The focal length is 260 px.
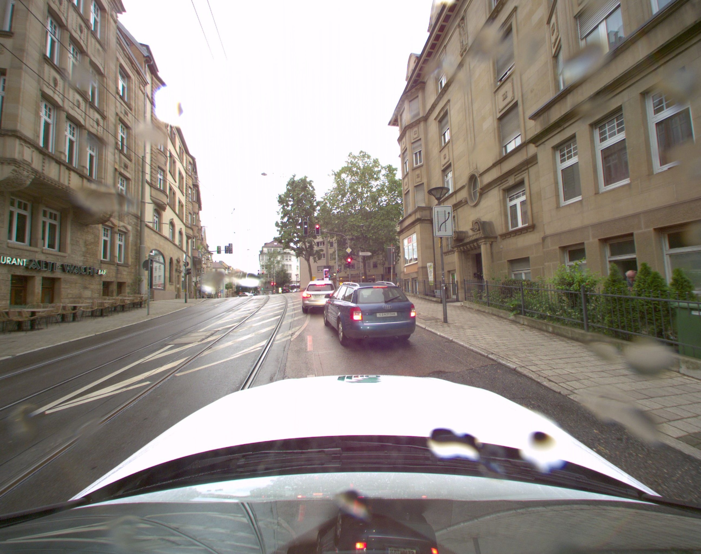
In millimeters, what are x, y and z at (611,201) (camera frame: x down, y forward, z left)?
(-1863, 6742, -6581)

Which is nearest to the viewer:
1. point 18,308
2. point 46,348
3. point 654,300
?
point 654,300

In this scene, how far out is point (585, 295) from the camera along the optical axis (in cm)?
614

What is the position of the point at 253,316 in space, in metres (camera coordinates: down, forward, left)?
(1.79, 11.65, 4.53)

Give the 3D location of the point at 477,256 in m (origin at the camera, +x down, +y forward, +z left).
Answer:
(-1.01, 14.24, -6.64)

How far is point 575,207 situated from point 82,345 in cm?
1462

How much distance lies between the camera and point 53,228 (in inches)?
476

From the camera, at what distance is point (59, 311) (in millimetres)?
10606

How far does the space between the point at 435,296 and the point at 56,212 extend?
20320 mm

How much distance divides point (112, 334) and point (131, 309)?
26.6ft

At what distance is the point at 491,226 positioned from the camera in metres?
12.4

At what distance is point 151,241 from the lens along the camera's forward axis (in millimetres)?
20789

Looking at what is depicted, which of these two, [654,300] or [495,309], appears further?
[495,309]

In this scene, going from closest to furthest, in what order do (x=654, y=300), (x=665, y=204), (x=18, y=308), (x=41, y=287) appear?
(x=654, y=300) < (x=665, y=204) < (x=18, y=308) < (x=41, y=287)

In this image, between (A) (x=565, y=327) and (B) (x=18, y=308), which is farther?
(B) (x=18, y=308)

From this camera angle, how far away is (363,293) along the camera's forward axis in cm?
621

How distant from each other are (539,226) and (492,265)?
2.78m

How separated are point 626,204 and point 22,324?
19643 mm

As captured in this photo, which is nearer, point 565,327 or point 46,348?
point 565,327

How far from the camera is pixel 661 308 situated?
182 inches

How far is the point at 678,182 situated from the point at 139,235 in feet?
82.6

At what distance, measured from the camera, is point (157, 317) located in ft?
43.4

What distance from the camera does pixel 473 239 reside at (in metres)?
12.9
